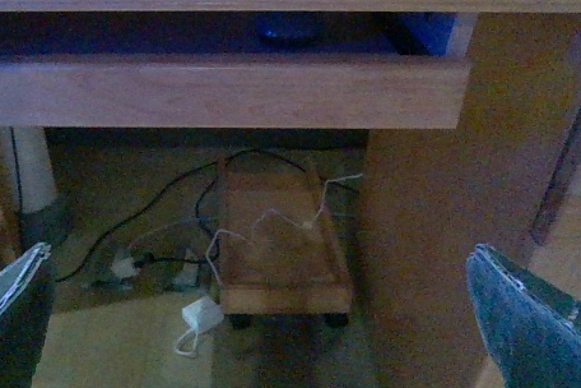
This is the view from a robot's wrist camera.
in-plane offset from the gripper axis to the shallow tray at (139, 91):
left 6.1 centimetres, down 6.9 centimetres
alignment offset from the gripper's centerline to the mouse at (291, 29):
right 4.3 centimetres, down 3.4 centimetres
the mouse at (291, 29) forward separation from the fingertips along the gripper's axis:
26.9 centimetres
